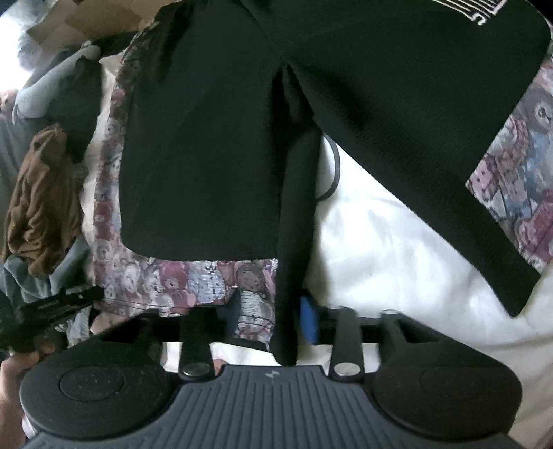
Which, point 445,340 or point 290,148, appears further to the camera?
point 290,148

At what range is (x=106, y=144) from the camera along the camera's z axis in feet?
0.985

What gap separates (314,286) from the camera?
0.474 ft

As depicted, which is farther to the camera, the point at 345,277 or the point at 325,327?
the point at 345,277

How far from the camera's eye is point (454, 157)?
0.365 ft

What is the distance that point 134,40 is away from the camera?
0.294 meters

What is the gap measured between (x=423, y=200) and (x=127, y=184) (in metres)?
0.305

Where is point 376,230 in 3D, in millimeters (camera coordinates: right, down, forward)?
(56, -1, 137)

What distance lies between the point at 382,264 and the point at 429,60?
14.0 centimetres

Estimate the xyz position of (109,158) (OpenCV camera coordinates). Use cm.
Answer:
(-23.8, -10.7, 29.8)

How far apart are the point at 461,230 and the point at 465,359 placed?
0.070m

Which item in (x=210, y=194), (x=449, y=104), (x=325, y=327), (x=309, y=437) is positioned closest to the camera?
(x=309, y=437)

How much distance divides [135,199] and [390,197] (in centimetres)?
25.2

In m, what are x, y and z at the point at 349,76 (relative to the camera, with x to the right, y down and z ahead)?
(0.044, -0.096, 0.131)

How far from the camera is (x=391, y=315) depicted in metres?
0.088

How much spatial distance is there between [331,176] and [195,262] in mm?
120

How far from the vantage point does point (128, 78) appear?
29.7 centimetres

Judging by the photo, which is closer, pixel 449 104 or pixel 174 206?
pixel 449 104

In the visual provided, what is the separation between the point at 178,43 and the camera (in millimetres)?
254

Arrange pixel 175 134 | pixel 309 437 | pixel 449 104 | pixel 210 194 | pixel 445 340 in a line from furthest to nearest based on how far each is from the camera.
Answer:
1. pixel 175 134
2. pixel 210 194
3. pixel 449 104
4. pixel 445 340
5. pixel 309 437

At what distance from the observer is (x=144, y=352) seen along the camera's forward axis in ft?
0.197

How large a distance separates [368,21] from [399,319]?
0.665ft

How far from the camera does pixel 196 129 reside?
0.626 ft
